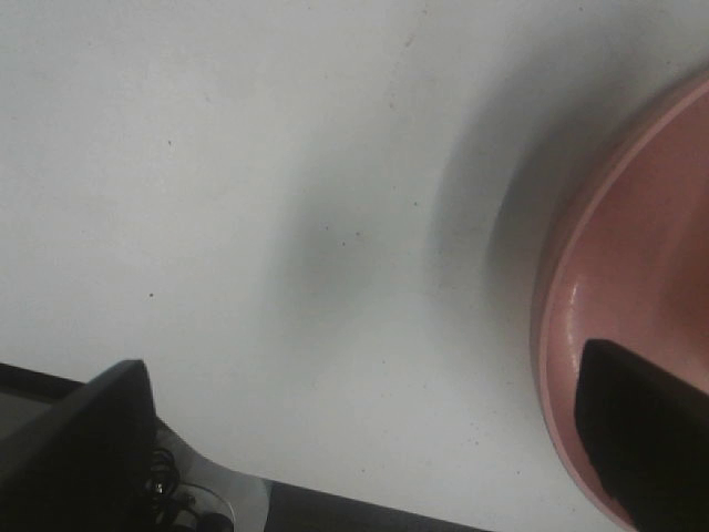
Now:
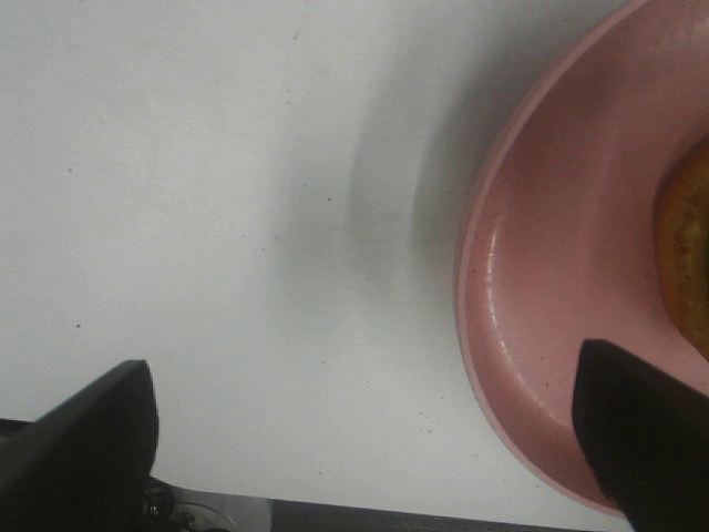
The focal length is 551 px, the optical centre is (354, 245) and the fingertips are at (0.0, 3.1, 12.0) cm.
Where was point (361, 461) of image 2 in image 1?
[402, 464]
